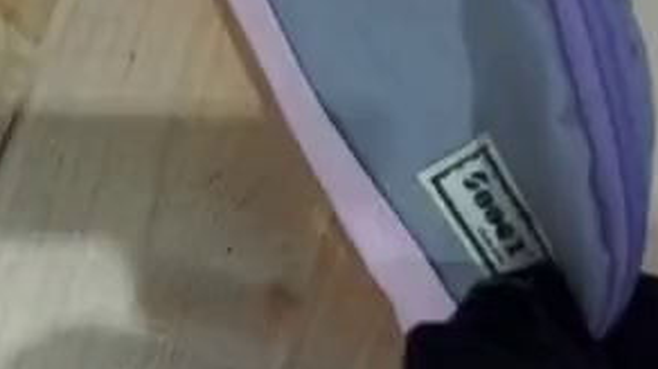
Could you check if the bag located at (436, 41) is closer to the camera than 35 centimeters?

Yes

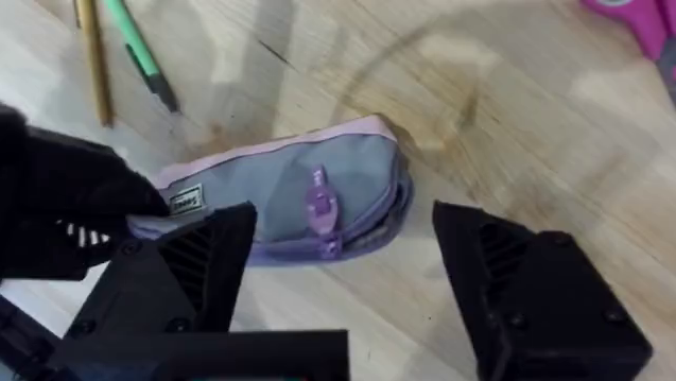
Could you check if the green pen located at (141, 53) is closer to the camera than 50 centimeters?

Yes

